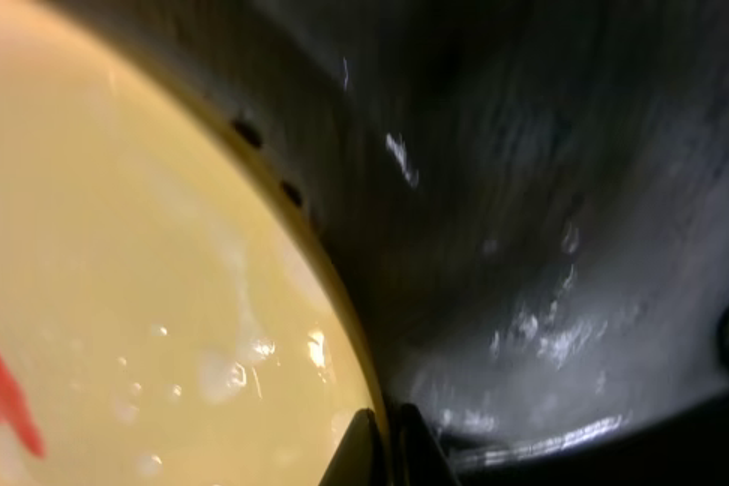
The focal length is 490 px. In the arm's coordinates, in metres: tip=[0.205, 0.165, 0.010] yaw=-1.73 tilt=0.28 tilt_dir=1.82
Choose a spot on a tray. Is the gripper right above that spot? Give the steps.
Tray: at (575, 197)
Going straight down, the gripper lands at: (395, 380)
Offset right in the image ≈ 0.029 m
Offset up in the image ≈ 0.046 m
Image right, in the arm's axes = (cos(yaw), sin(yaw)) = (cos(-1.73), sin(-1.73)) = (-0.159, -0.987)
Image up, in the arm's axes = (-sin(yaw), cos(yaw)) = (0.987, -0.159)
Move = offset right × image right + offset up × image up = 0.029 × (-0.159, -0.987) + 0.046 × (0.987, -0.159) = (0.041, -0.036) m
Target = tip + move = (0.205, 0.165) + (0.041, -0.036) = (0.246, 0.129) m
Distance to move = √(0.041² + (-0.036)²) = 0.055 m
Lined up (within 0.02 m)? 0.055 ≥ 0.02, so no
